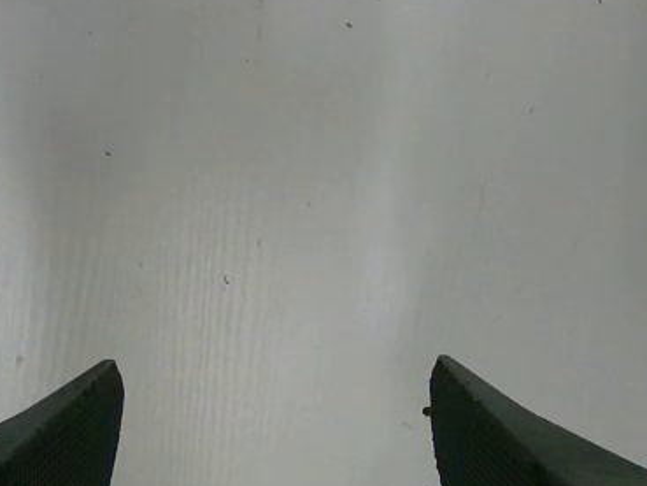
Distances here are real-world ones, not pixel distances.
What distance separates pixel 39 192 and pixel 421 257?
0.538ft

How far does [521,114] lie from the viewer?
0.319 m

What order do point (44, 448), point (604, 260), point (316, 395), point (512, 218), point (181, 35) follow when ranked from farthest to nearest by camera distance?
point (604, 260)
point (512, 218)
point (316, 395)
point (181, 35)
point (44, 448)

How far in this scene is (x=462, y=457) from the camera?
0.399ft

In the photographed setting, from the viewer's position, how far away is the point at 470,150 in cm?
31.2

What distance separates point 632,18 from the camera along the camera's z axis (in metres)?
0.332

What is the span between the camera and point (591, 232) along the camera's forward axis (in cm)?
35.1

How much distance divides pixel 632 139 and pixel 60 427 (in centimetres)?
32.0

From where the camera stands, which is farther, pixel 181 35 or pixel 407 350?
pixel 407 350

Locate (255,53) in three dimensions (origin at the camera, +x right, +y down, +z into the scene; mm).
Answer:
(-26, -71, 263)

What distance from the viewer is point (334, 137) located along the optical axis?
0.931ft

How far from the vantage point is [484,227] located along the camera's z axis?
1.062ft

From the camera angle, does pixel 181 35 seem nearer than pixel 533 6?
Yes

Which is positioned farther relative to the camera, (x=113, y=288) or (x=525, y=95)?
(x=525, y=95)

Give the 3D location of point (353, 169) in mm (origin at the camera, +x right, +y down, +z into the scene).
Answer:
(12, -30, 290)

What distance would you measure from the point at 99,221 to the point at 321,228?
91 mm

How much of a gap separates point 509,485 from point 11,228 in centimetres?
20.3

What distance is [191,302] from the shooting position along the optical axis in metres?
0.273

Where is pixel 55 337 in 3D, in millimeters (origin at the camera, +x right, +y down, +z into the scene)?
(-102, 36, 254)

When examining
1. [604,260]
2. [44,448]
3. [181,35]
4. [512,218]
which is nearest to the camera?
[44,448]

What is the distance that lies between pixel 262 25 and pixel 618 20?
6.79 inches

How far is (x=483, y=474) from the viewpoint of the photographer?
109 mm
